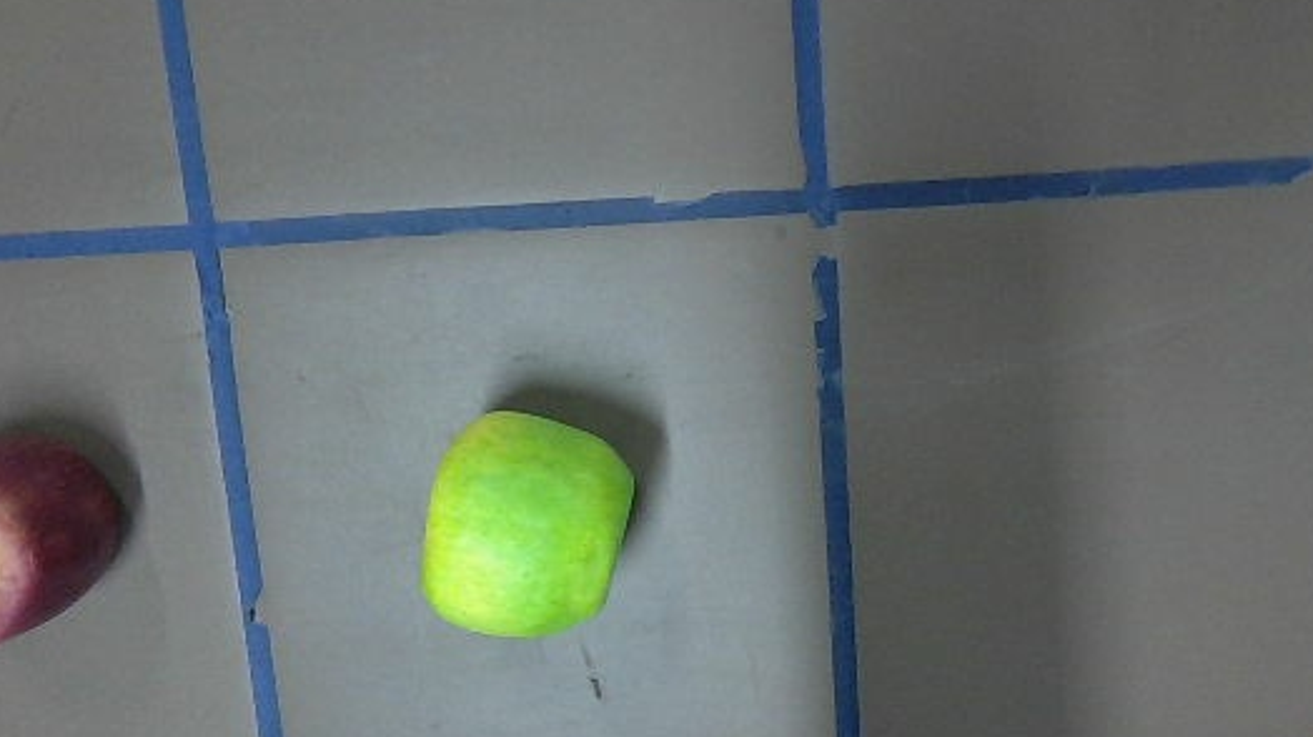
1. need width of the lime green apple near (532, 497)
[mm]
65
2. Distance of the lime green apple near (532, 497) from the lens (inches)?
15.3
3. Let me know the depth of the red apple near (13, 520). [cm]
41.4
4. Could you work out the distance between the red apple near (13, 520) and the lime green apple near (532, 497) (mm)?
190
